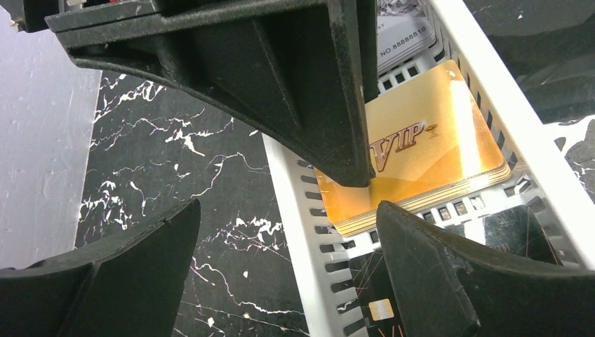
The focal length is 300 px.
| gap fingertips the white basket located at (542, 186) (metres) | 0.10 |
